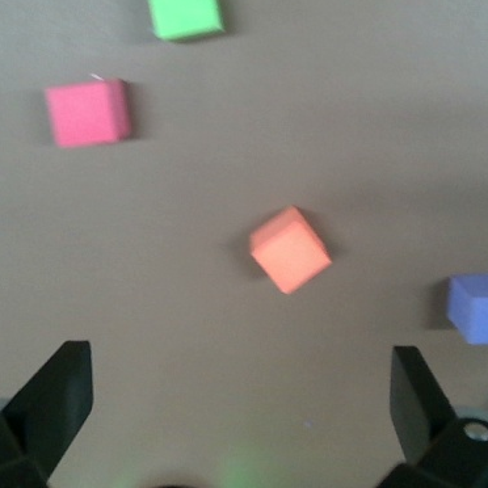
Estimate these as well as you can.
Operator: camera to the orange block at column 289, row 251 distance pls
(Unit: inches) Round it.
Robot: 22in
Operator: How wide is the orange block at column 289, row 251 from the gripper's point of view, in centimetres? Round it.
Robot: 7cm
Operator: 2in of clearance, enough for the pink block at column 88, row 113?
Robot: no
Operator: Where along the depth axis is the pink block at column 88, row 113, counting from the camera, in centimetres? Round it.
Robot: 51cm
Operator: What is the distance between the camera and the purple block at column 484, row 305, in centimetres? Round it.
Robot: 58cm
